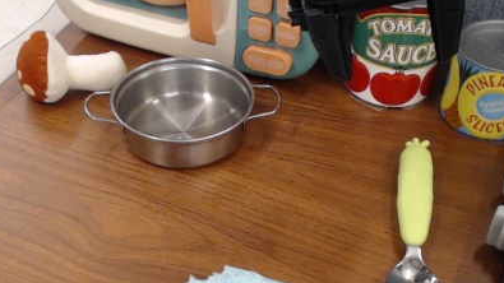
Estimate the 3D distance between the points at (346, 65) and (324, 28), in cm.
3.3
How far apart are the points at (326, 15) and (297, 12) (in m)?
0.018
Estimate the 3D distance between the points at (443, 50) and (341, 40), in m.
0.055
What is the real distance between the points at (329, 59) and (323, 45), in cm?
1.1
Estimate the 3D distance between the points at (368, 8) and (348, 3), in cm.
1.1
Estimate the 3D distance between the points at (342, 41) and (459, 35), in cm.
6.3
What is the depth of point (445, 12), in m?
0.397
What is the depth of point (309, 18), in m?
0.409
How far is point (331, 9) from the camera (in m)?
0.408
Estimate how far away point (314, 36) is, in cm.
41.8
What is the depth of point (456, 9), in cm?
39.5
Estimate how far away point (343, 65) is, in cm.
43.3
